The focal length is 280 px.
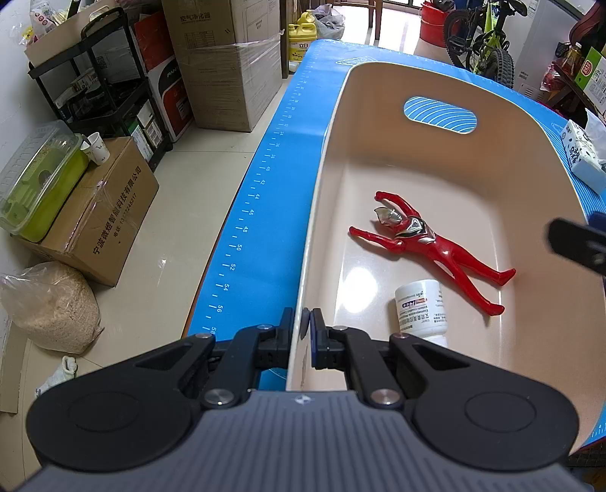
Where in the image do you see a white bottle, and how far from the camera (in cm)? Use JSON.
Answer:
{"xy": [420, 310], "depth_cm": 19.7}

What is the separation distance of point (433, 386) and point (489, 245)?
256mm

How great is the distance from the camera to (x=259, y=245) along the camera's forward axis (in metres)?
0.254

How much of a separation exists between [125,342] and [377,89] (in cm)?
79.9

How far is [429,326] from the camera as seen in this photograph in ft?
0.629

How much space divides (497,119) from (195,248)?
0.758 metres

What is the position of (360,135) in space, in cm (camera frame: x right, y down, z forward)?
(5.9, -11.5, 27.0)

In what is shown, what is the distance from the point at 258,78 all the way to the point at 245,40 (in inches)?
7.74

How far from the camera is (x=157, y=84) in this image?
0.750 meters

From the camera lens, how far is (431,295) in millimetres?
200

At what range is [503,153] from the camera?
23.4 centimetres

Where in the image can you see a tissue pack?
[583,155]

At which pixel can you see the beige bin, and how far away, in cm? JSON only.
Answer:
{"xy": [492, 159], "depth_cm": 25.0}

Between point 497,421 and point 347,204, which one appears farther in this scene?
point 347,204

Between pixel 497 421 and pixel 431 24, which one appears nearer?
pixel 497 421

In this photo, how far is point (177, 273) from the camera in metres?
0.728

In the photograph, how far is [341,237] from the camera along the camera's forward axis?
0.252 meters

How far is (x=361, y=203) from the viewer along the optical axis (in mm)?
273

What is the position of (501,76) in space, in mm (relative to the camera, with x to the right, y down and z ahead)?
(495, -427, 476)

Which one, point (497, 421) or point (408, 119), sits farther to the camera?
point (408, 119)
